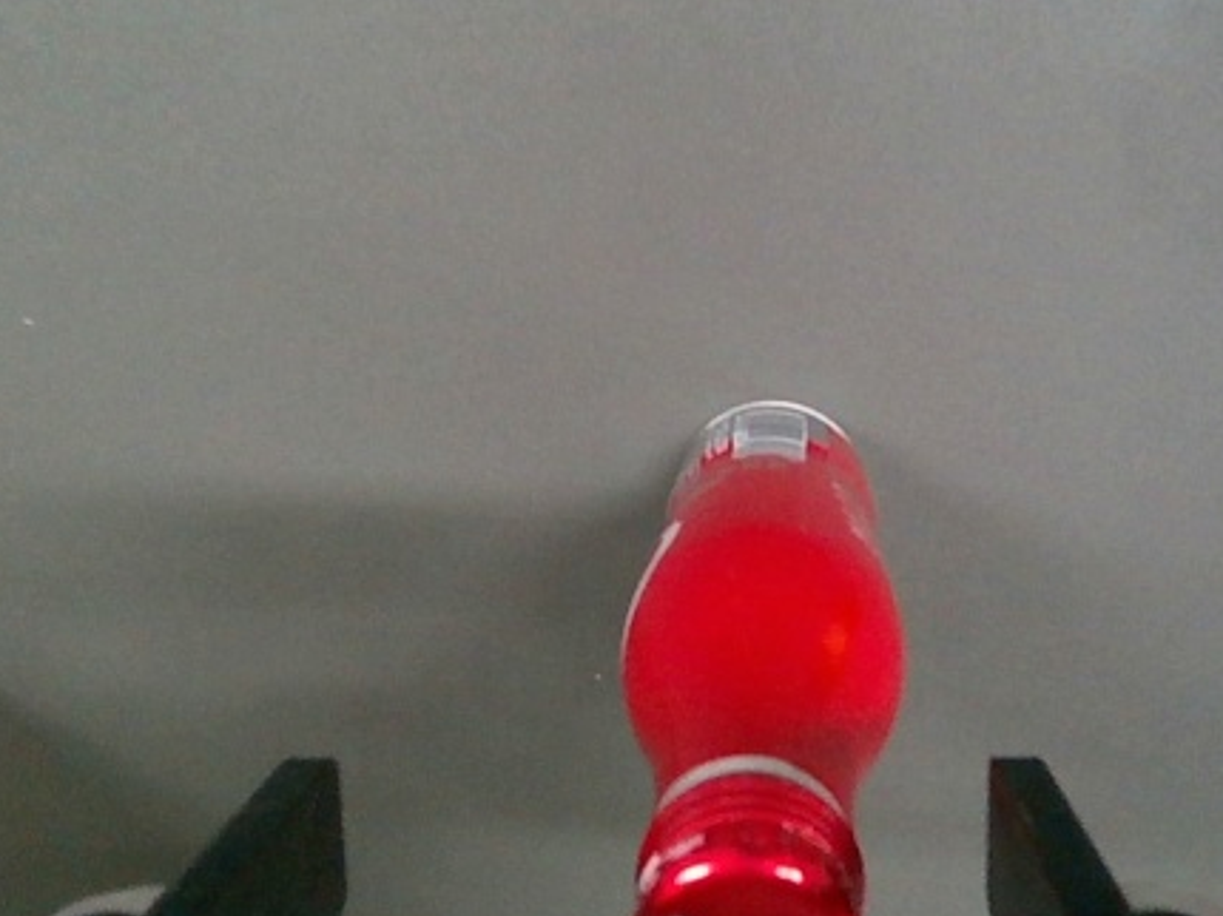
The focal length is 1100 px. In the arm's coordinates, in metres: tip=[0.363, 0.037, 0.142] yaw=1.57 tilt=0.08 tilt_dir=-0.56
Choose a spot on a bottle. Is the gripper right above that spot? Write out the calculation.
Bottle: pixel (763, 661)
Where the gripper would land: (653, 778)
Offset right in the picture ≈ 0.015 m
Offset up in the picture ≈ 0.013 m
Picture right, in the arm's axes = (cos(yaw), sin(yaw)) = (cos(1.57), sin(1.57)) = (0.001, 1.000)
Picture up, in the arm's axes = (-sin(yaw), cos(yaw)) = (-1.000, 0.001)
Move = offset right · picture right + offset up · picture up = 0.015 · (0.001, 1.000) + 0.013 · (-1.000, 0.001) = (-0.013, 0.015) m
Target = tip + move = (0.363, 0.037) + (-0.013, 0.015) = (0.350, 0.052) m
Length of the move = √((-0.013)² + 0.015²) = 0.01985 m
Lined up (within 0.02 m)? 0.01985 < 0.02, so yes
